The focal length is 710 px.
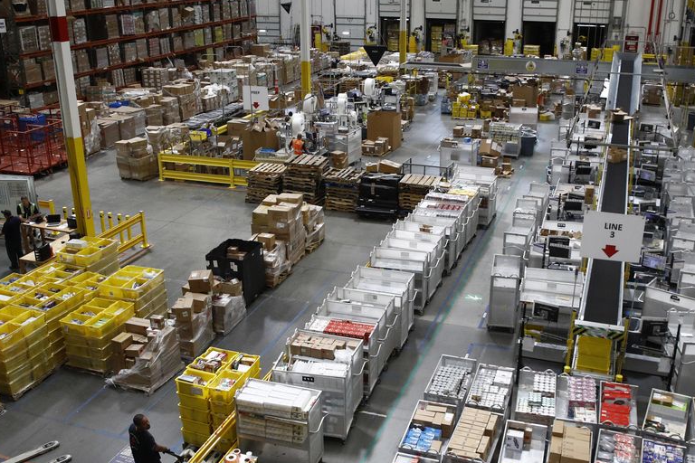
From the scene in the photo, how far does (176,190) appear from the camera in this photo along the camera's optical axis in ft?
65.3

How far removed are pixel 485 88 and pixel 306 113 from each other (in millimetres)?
9931

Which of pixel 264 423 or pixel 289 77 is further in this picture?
pixel 289 77

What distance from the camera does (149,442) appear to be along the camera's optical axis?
784cm

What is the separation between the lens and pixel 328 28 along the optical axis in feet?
144

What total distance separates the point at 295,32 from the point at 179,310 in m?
36.1

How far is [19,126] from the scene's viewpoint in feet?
70.8

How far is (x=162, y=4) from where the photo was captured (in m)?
32.4

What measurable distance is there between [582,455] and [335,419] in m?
3.30

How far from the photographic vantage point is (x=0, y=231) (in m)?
16.6

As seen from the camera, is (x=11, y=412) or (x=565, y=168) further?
(x=565, y=168)

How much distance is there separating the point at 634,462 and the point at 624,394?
4.29 feet

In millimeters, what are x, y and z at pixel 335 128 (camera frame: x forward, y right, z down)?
(21824, -369, -3141)

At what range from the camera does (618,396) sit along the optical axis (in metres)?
8.92

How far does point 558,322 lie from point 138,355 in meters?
6.58

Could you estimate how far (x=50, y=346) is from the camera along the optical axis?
37.1 feet

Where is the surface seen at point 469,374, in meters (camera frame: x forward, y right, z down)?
(9.51, 1.63, 1.92)

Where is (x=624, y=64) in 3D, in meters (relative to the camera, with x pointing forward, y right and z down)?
(22.36, 8.75, -5.26)

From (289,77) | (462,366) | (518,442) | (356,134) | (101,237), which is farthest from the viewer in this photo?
(289,77)

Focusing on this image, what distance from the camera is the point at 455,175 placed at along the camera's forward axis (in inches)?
693

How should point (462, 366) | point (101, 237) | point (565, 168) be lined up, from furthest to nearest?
point (565, 168) > point (101, 237) > point (462, 366)

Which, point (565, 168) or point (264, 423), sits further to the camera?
point (565, 168)

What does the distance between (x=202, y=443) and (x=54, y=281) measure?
467 cm
